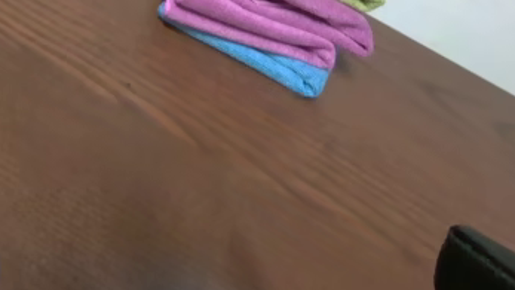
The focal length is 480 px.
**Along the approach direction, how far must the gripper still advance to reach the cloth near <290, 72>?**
Something like 30.2 cm.

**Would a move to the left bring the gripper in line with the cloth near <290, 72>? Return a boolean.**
False

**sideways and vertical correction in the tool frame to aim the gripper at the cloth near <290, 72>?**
Move 6.5 cm right and 10.7 cm down.

